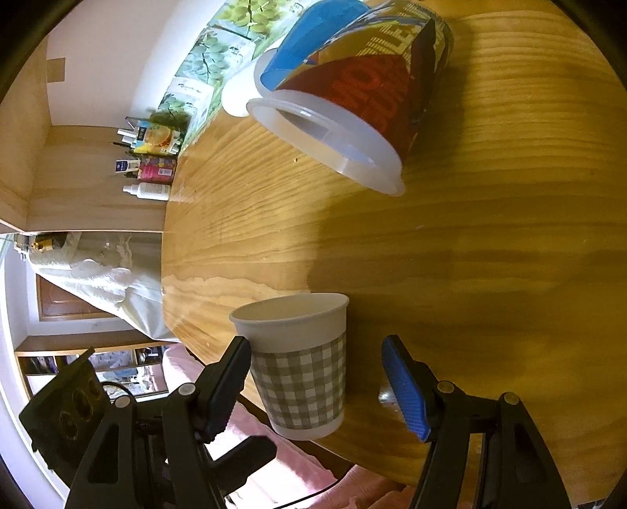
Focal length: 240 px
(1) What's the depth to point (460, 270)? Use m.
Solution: Around 0.109 metres.
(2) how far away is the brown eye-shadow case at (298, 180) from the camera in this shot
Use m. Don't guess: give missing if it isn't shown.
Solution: missing
